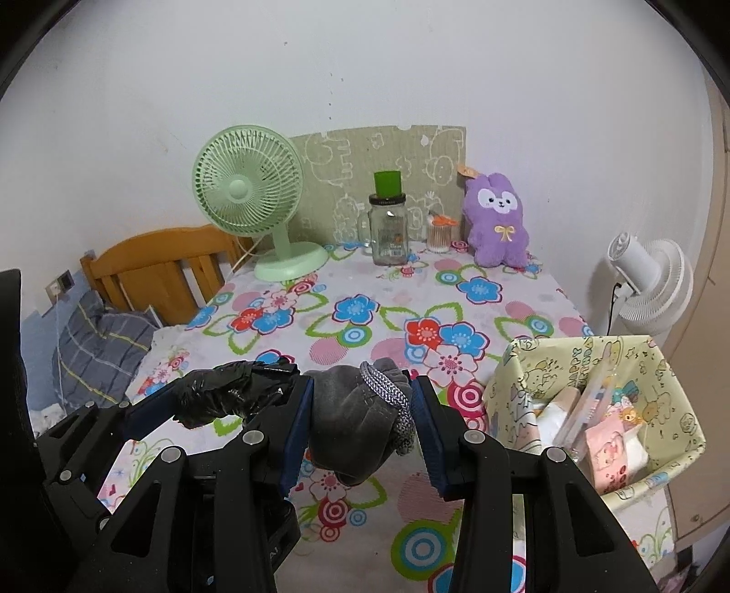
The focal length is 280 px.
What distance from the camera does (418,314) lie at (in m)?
0.423

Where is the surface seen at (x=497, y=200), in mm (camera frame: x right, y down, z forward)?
(279, -232, 501)

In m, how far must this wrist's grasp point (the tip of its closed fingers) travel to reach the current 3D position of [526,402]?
0.120

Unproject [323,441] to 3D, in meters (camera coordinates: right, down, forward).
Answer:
(-0.016, 0.053, 0.107)

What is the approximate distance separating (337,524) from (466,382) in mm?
209

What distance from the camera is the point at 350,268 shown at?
574 mm

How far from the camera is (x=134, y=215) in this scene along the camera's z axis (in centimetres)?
67.6

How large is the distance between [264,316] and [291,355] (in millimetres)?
121

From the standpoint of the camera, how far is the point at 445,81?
0.438 meters

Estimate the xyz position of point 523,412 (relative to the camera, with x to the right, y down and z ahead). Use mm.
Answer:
(111, 69, 163)

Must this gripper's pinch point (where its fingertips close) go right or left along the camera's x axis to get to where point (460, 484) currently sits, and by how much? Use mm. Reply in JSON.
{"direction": "right", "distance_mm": 25}

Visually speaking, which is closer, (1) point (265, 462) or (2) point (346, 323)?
(1) point (265, 462)

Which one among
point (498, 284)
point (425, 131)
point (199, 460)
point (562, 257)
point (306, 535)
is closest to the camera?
point (199, 460)

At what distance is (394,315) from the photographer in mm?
426

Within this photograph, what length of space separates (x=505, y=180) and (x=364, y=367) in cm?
60.6

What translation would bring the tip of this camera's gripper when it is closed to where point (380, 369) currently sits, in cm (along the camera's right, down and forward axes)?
(0.7, -1.0, 0.0)

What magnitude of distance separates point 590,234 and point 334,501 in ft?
2.788

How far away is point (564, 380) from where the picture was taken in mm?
221

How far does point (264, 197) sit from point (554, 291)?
0.547m

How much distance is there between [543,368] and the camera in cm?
21.9

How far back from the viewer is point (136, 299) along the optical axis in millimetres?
855

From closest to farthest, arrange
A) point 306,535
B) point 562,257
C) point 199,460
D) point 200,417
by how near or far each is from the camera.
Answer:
point 199,460
point 200,417
point 306,535
point 562,257

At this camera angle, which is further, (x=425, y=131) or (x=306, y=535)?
(x=425, y=131)

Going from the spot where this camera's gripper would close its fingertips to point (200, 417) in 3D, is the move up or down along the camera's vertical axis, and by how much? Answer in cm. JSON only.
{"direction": "down", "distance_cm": 2.4}

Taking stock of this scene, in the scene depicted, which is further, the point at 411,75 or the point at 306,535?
the point at 411,75

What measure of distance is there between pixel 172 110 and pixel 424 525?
3.229ft

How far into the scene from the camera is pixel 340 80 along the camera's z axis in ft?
1.511
